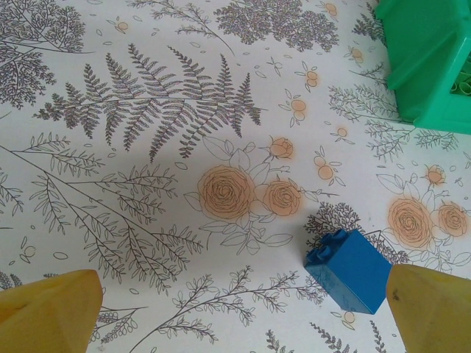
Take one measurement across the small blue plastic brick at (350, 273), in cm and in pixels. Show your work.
Physical span ≈ 4.2 cm
Opposite edges: (330, 294), (375, 248)
Span in the image = √((375 − 330)² + (294 − 248)²) = 64 px
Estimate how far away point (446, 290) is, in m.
0.071
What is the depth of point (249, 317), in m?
0.175
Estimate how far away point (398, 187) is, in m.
0.233
